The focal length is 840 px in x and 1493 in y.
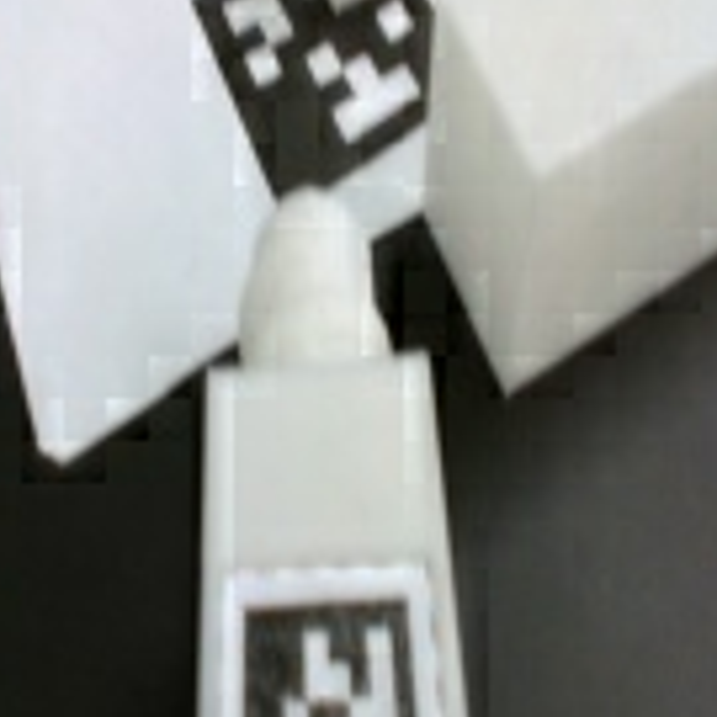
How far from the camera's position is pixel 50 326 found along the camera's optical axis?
0.156 m

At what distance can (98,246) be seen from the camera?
16.4 centimetres

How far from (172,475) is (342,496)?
4.9 centimetres

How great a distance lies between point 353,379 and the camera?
113 mm

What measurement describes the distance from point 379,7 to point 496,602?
0.090 metres

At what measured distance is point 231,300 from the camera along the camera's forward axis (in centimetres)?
15.9

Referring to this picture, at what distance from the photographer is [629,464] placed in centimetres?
14.8

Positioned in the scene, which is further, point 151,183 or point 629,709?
point 151,183

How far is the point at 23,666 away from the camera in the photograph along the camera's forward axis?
0.425 ft

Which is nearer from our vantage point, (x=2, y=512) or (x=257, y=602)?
(x=257, y=602)

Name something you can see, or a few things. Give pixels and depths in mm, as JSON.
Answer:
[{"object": "small white chair leg", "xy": [331, 655], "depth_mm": 98}]

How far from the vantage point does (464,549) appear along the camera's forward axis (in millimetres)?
140

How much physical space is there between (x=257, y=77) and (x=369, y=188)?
0.032 m

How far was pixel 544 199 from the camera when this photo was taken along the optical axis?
0.438ft

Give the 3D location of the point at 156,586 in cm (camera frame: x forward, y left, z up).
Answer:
(13.6, 3.3, -2.1)

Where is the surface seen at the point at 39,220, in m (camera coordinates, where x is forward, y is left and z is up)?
(0.166, 0.065, 0.016)

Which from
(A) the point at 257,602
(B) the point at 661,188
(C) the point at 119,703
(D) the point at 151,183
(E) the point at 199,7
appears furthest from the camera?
(E) the point at 199,7

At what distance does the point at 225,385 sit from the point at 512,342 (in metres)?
0.057
